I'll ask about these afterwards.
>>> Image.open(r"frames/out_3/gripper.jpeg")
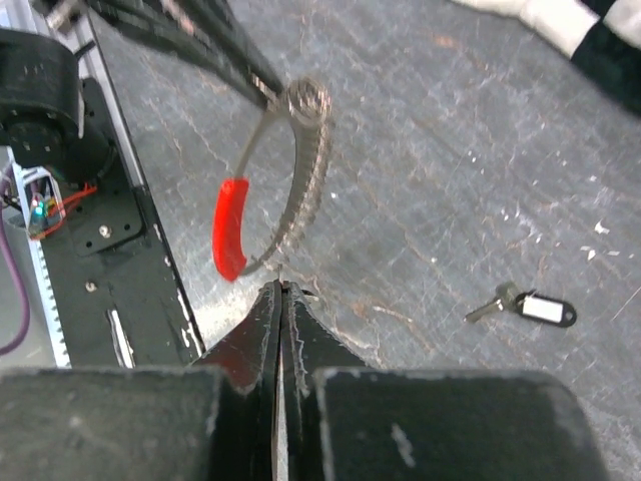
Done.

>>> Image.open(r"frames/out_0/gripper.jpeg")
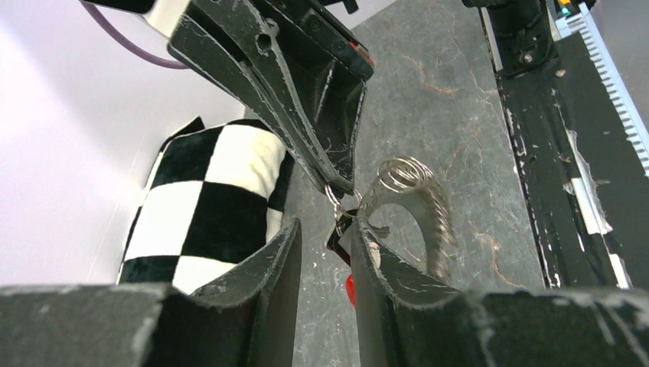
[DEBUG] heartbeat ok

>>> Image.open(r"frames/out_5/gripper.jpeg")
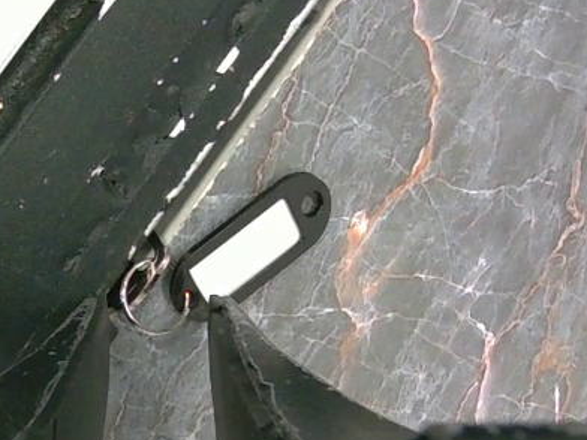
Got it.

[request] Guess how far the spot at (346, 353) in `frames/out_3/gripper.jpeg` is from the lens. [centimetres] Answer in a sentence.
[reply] Its depth is about 8.8 centimetres.
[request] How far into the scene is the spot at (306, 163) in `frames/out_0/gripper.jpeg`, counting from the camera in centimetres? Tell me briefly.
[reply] Depth: 15.5 centimetres.
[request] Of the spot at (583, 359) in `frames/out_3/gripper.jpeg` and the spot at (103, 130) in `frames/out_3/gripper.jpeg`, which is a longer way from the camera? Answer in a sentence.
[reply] It's the spot at (103, 130) in `frames/out_3/gripper.jpeg`.
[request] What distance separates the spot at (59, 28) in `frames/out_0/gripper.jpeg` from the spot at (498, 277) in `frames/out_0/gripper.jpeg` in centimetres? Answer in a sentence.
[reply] The distance is about 97.2 centimetres.
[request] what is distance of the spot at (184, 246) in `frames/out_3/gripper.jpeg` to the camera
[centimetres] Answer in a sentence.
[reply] The depth is 39.8 centimetres.
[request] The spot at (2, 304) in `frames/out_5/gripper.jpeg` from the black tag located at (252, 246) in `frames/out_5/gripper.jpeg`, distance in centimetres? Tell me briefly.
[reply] Around 6.2 centimetres, point to point.
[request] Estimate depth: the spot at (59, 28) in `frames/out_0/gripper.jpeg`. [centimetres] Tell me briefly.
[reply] Somewhere near 71.9 centimetres.
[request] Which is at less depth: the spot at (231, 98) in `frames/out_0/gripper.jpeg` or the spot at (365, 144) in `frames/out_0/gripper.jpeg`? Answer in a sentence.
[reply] That would be the spot at (365, 144) in `frames/out_0/gripper.jpeg`.
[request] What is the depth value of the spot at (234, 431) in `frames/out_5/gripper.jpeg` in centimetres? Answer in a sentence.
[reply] That's 8.8 centimetres.
